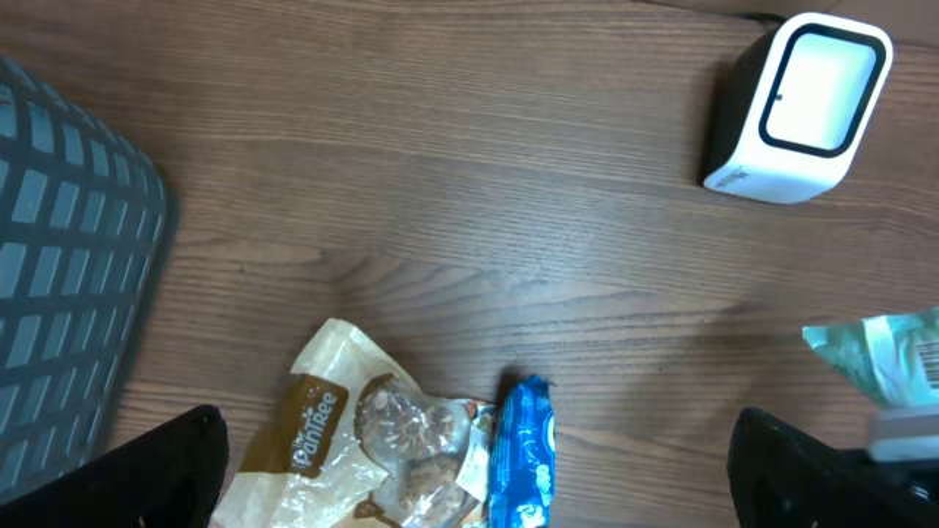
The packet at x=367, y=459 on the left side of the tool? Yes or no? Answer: yes
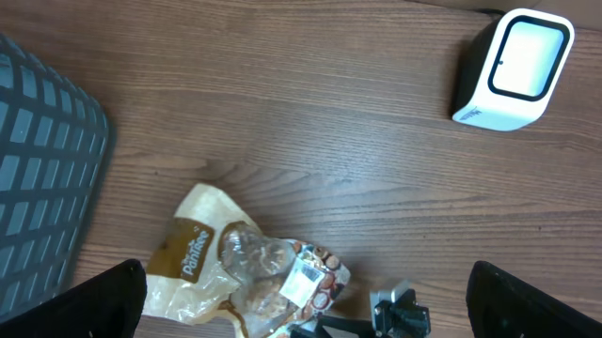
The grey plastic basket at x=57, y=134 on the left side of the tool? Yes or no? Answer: yes
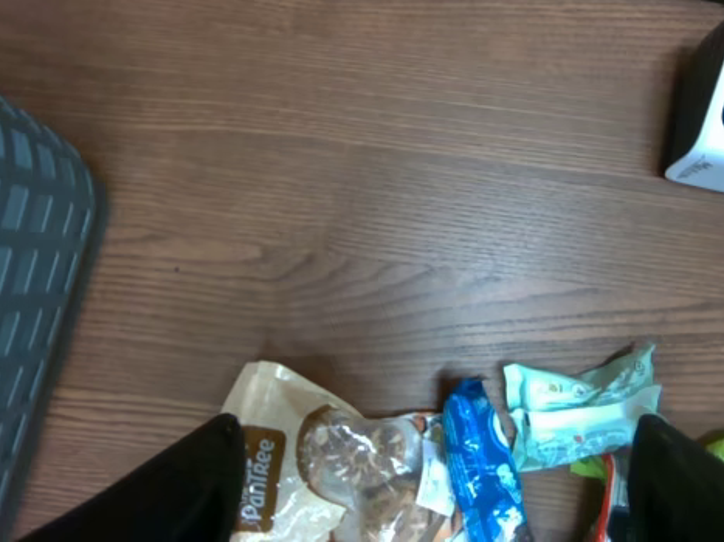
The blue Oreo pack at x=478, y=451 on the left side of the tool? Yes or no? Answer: no
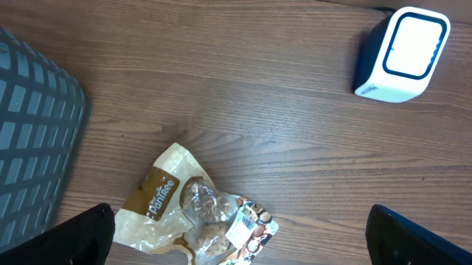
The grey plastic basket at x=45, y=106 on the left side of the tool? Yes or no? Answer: yes
